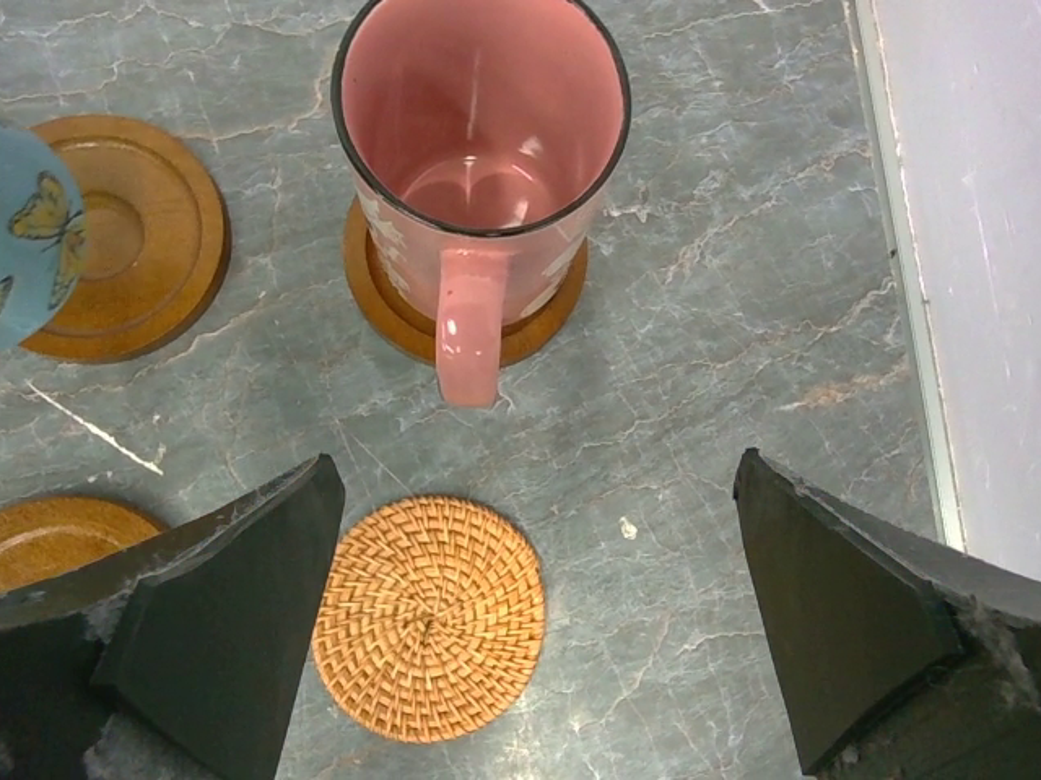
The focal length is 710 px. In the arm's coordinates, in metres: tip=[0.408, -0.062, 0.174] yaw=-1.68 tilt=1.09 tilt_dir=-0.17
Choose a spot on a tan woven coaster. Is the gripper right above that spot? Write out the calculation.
Tan woven coaster: at (430, 613)
Where the gripper would land: (495, 503)
Offset right in the picture: about -0.026 m
Offset up in the picture: about -0.046 m
Picture right, in the arm's axes = (cos(yaw), sin(yaw)) = (cos(-1.68), sin(-1.68)) = (-0.109, -0.994)
Picture up, in the arm's axes = (-sin(yaw), cos(yaw)) = (0.994, -0.109)
Move = offset right * picture right + offset up * picture up = -0.026 * (-0.109, -0.994) + (-0.046) * (0.994, -0.109) = (-0.043, 0.031) m
New position = tip + move = (0.408, -0.062) + (-0.043, 0.031) = (0.365, -0.031) m
Length of the move = sqrt((-0.043)^2 + 0.031^2) = 0.053 m
Lined up (within 0.02 m)? 0.053 >= 0.02, so no
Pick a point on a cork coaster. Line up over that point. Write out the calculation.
Cork coaster: at (397, 320)
Where the gripper would land: (495, 503)
Offset right in the picture: about -0.044 m
Offset up in the picture: about 0.078 m
Picture right, in the arm's axes = (cos(yaw), sin(yaw)) = (cos(-1.68), sin(-1.68)) = (-0.109, -0.994)
Picture up, in the arm's axes = (-sin(yaw), cos(yaw)) = (0.994, -0.109)
Move = offset right * picture right + offset up * picture up = -0.044 * (-0.109, -0.994) + 0.078 * (0.994, -0.109) = (0.082, 0.035) m
New position = tip + move = (0.408, -0.062) + (0.082, 0.035) = (0.490, -0.027) m
Length of the move = sqrt(0.082^2 + 0.035^2) = 0.089 m
Lined up already (within 0.02 m)? 0.089 >= 0.02, so no
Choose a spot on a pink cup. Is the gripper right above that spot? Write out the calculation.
Pink cup: at (479, 82)
Where the gripper would land: (495, 503)
Offset right in the picture: about -0.013 m
Offset up in the picture: about 0.152 m
Picture right, in the arm's axes = (cos(yaw), sin(yaw)) = (cos(-1.68), sin(-1.68)) = (-0.109, -0.994)
Picture up, in the arm's axes = (-sin(yaw), cos(yaw)) = (0.994, -0.109)
Move = offset right * picture right + offset up * picture up = -0.013 * (-0.109, -0.994) + 0.152 * (0.994, -0.109) = (0.153, -0.004) m
New position = tip + move = (0.408, -0.062) + (0.153, -0.004) = (0.561, -0.066) m
Length of the move = sqrt(0.153^2 + (-0.004)^2) = 0.153 m
Lined up (within 0.02 m)? 0.153 >= 0.02, so no
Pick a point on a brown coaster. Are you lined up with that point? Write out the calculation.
Brown coaster: at (143, 293)
Where the gripper would land: (495, 503)
Offset right in the picture: about -0.151 m
Offset up in the picture: about 0.086 m
Picture right, in the arm's axes = (cos(yaw), sin(yaw)) = (cos(-1.68), sin(-1.68)) = (-0.109, -0.994)
Picture up, in the arm's axes = (-sin(yaw), cos(yaw)) = (0.994, -0.109)
Move = offset right * picture right + offset up * picture up = -0.151 * (-0.109, -0.994) + 0.086 * (0.994, -0.109) = (0.102, 0.141) m
New position = tip + move = (0.408, -0.062) + (0.102, 0.141) = (0.510, 0.079) m
Length of the move = sqrt(0.102^2 + 0.141^2) = 0.174 m
Lined up (within 0.02 m)? 0.174 >= 0.02, so no
